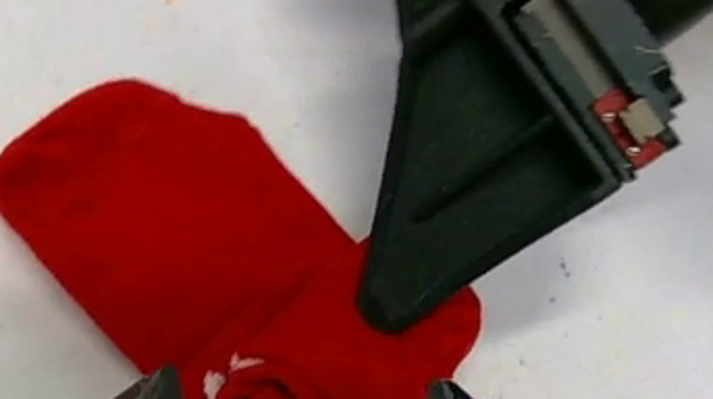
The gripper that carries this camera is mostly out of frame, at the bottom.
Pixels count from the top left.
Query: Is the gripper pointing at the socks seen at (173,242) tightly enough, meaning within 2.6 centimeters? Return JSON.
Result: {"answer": false}
